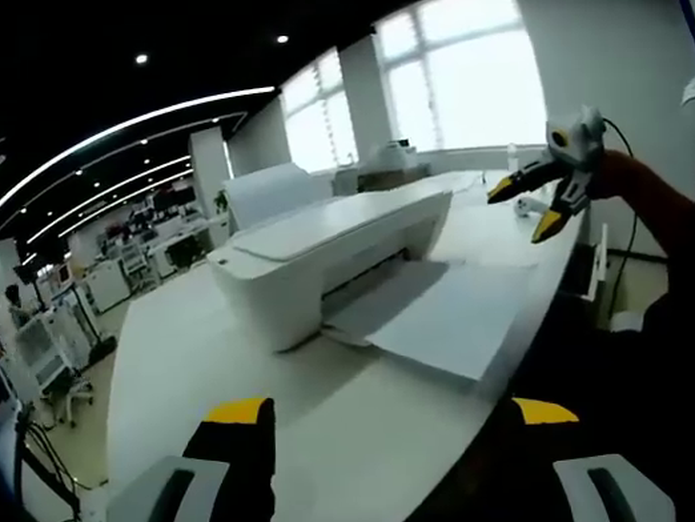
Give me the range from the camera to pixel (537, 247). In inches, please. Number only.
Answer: 20.2
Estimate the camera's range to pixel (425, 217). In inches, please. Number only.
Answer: 18.6
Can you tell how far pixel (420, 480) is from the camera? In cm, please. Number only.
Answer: 17.5
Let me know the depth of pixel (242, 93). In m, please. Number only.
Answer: 3.775
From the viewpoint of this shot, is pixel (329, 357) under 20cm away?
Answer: No.
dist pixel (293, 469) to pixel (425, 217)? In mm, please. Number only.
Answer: 423
